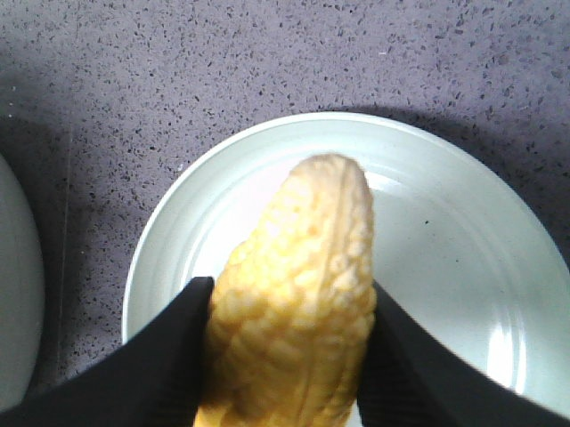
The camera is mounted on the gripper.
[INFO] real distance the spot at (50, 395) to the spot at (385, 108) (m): 0.174
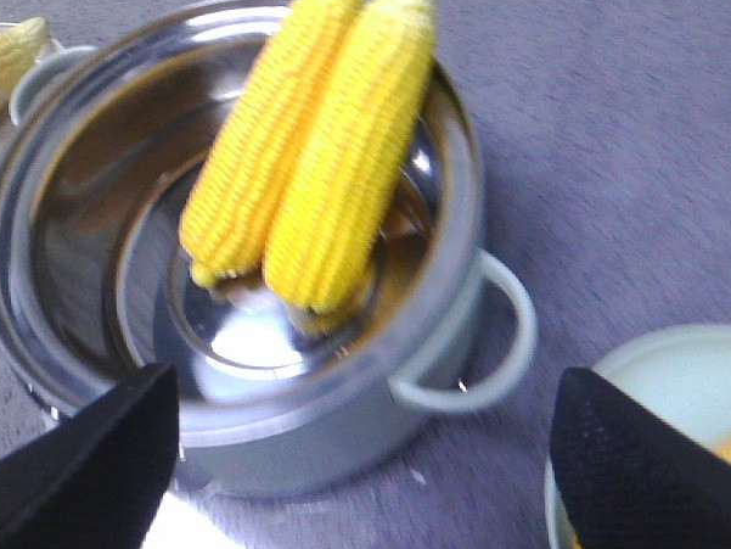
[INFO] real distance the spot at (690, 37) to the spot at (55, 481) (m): 0.532
